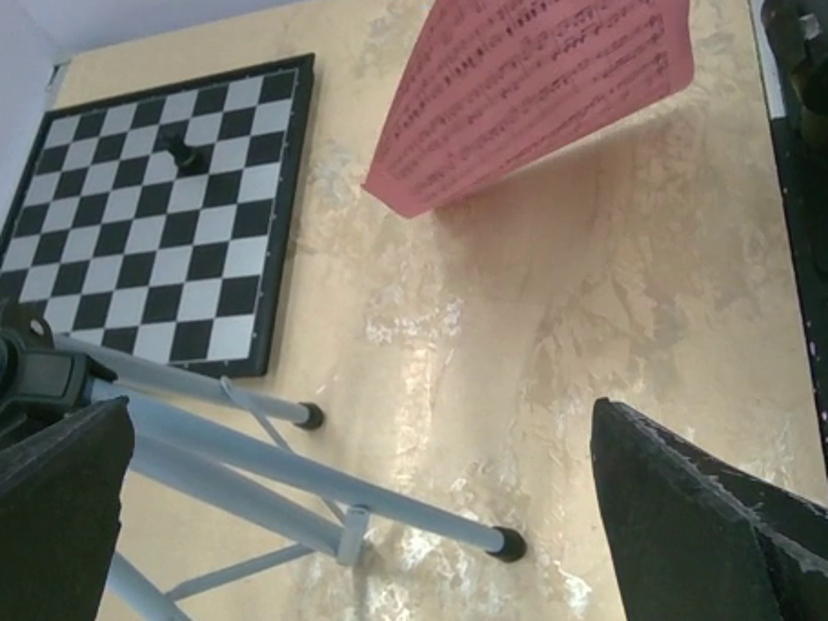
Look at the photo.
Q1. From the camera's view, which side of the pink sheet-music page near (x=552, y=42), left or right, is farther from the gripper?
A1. Right

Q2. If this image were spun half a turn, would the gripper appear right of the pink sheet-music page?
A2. Yes

